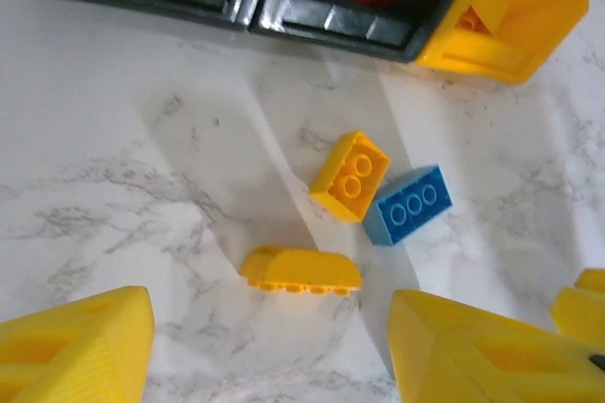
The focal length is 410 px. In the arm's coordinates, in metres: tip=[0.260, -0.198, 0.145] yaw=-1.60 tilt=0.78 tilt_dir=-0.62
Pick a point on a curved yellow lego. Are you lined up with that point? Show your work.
Curved yellow lego: at (274, 267)
Where the gripper would land if lowered straight down: (146, 263)
Offset right in the image: about 0.057 m
Offset up in the image: about -0.001 m
Image right, in the arm's axes = (cos(yaw), sin(yaw)) = (cos(-1.60), sin(-1.60)) = (-0.029, -1.000)
Image up, in the arm's axes = (-sin(yaw), cos(yaw)) = (1.000, -0.029)
Move = offset right * image right + offset up * image up = 0.057 * (-0.029, -1.000) + (-0.001) * (1.000, -0.029) = (-0.003, -0.057) m
New position = tip + move = (0.260, -0.198) + (-0.003, -0.057) = (0.257, -0.255) m
Distance to move = sqrt((-0.003)^2 + (-0.057)^2) = 0.057 m
Lined up (within 0.02 m)? 0.057 >= 0.02, so no
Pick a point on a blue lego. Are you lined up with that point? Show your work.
Blue lego: at (417, 198)
Where the gripper would land if lowered straight down: (146, 263)
Offset right in the image: about 0.170 m
Offset up in the image: about 0.039 m
Image right, in the arm's axes = (cos(yaw), sin(yaw)) = (cos(-1.60), sin(-1.60)) = (-0.029, -1.000)
Image up, in the arm's axes = (-sin(yaw), cos(yaw)) = (1.000, -0.029)
Move = offset right * image right + offset up * image up = 0.170 * (-0.029, -1.000) + 0.039 * (1.000, -0.029) = (0.034, -0.171) m
New position = tip + move = (0.260, -0.198) + (0.034, -0.171) = (0.294, -0.369) m
Distance to move = sqrt(0.034^2 + (-0.171)^2) = 0.174 m
Lined up (within 0.02 m)? 0.174 >= 0.02, so no
